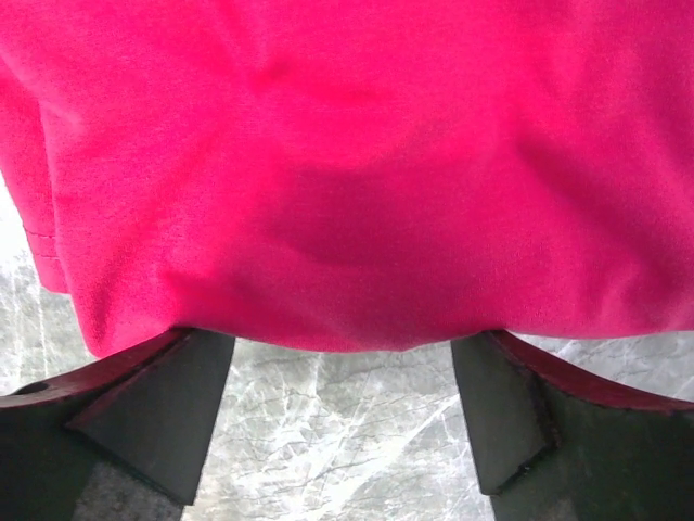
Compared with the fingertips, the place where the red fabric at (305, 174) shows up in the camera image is higher.
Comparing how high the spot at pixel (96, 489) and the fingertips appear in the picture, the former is lower.
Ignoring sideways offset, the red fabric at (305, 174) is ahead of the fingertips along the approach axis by 5mm.
